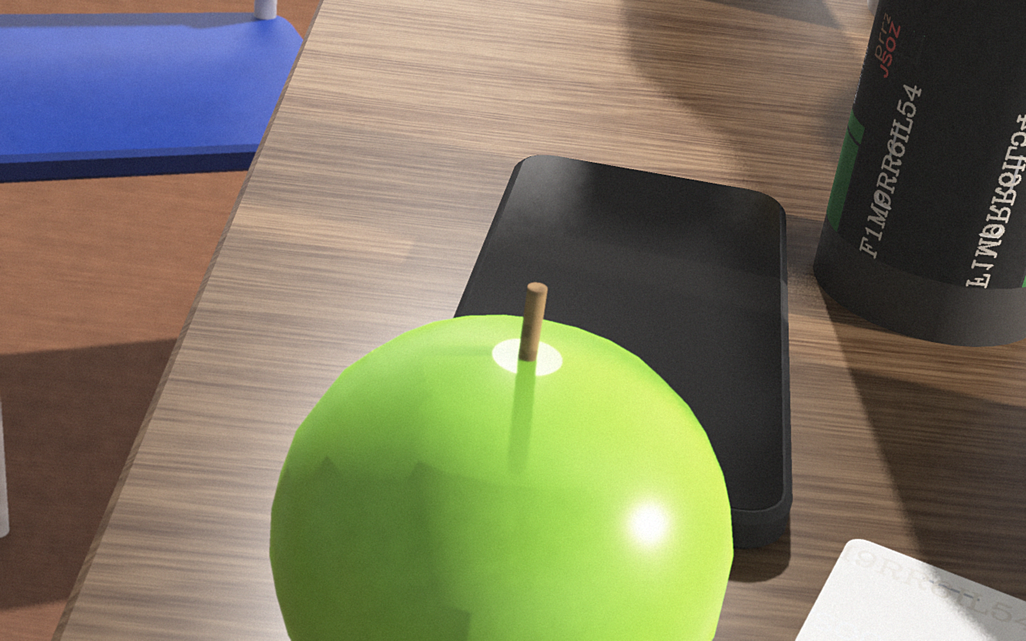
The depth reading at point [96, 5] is 315.9 cm.
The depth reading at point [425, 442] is 17.4 cm.
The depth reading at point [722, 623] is 23.3 cm.
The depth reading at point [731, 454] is 26.1 cm.
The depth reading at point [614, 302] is 30.6 cm.
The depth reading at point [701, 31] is 50.6 cm.
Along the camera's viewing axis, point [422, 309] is 31.1 cm out.
